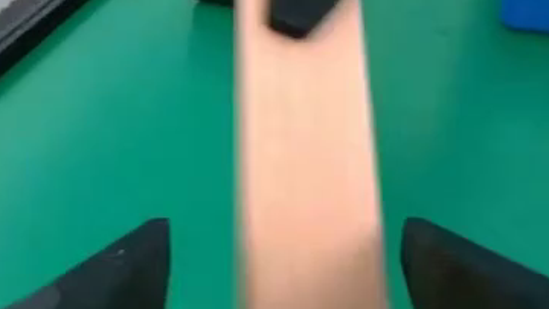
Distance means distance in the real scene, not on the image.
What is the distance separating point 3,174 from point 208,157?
0.440 ft

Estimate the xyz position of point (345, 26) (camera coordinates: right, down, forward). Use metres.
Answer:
(0.018, -0.032, 0.126)

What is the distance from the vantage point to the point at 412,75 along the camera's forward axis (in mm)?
343

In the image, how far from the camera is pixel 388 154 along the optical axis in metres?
0.296

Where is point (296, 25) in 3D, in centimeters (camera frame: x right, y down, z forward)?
(0.5, -3.1, 12.1)

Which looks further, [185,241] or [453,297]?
[185,241]

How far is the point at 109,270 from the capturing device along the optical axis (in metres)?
0.077

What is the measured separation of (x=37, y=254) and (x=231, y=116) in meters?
0.146

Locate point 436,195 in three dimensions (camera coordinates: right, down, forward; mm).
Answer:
(88, 22, 274)

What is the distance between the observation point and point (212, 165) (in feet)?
0.986

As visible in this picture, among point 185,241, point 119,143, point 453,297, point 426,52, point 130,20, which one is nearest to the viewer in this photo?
point 453,297

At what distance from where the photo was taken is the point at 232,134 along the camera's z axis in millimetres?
317

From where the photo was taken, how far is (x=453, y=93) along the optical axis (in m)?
0.328

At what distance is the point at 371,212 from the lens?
0.108 meters

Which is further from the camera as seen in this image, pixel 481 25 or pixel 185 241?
pixel 481 25

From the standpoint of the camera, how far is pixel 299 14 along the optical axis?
0.122 meters

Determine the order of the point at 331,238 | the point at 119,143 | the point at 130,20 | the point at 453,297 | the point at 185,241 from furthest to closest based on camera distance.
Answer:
the point at 130,20
the point at 119,143
the point at 185,241
the point at 331,238
the point at 453,297

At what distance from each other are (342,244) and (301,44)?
1.95 inches

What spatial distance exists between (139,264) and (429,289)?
5.4 cm

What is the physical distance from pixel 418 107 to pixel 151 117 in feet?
0.577

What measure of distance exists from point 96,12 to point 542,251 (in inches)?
15.10

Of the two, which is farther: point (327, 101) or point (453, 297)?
point (327, 101)

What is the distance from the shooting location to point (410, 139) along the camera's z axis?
0.996ft
